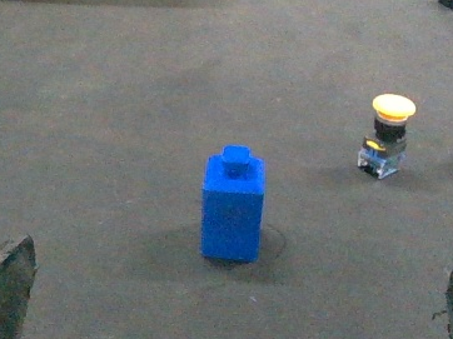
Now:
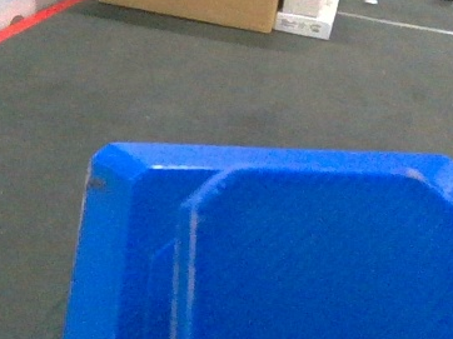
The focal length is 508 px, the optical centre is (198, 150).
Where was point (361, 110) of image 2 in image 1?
[298, 54]
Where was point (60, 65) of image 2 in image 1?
out of view
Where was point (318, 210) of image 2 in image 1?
moved
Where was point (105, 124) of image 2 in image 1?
[12, 112]
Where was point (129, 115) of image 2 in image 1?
[40, 98]
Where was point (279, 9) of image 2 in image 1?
out of view
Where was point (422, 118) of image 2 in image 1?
[363, 53]
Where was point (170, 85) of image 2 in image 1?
[84, 59]
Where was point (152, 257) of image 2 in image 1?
moved
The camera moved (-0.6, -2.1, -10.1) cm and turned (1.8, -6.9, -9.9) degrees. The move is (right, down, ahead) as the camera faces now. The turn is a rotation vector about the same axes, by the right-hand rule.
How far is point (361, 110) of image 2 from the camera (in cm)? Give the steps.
Match in image 1: (298, 54)
Lens distortion: small
With the camera's turn undone = (298, 54) rotated by (-1.8, 6.9, 9.9) degrees = (377, 92)
Parallax in y = 92 - 110 = -18 px
Pixels from centre = 92 - 150 = -58 px
Depth = (focal length * move down - pixels from centre * move ahead) / parallax = (508 * (-2.1) - (-58) * (-10.1)) / (-18) = (-1066.8 - 585.8) / (-18) = -1652.6 / (-18) = 91.8 cm
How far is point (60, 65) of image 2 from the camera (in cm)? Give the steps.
Match in image 1: out of view, so can't triangulate
Estimated depth ≈ 94.0 cm
